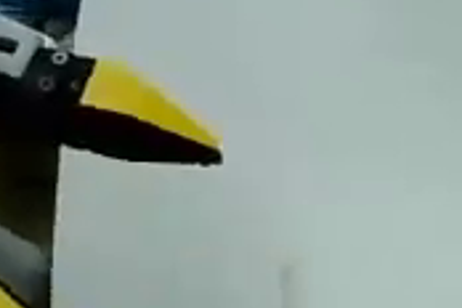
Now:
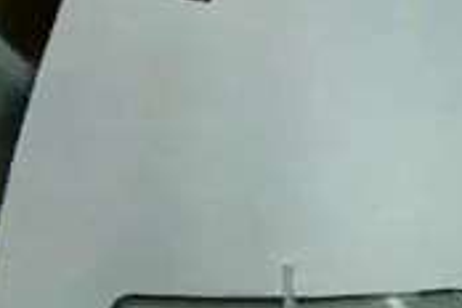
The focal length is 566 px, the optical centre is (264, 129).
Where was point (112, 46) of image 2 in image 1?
[111, 220]
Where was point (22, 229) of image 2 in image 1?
out of view
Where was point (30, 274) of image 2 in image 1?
out of view
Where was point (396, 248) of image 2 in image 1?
out of view
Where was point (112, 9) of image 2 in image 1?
[103, 187]
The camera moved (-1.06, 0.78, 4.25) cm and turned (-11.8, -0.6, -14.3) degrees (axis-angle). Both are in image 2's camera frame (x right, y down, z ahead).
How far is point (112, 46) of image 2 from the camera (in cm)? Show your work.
Same point in image 1: (111, 220)
Lens distortion: too large to triangulate
Depth ~ 30.5 cm
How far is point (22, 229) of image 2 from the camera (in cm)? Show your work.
Same point in image 1: out of view, so can't triangulate
Depth ~ 24.2 cm
